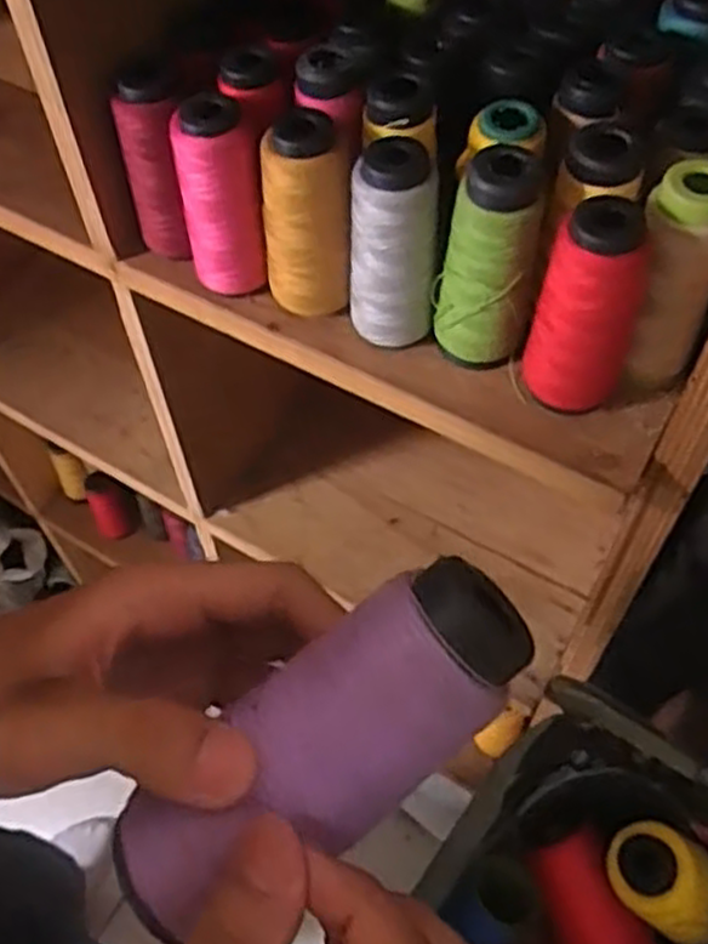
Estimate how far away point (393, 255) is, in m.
0.415
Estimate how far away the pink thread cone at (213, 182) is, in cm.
46.5
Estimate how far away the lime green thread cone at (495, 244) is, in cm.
42.1
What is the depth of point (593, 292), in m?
0.383
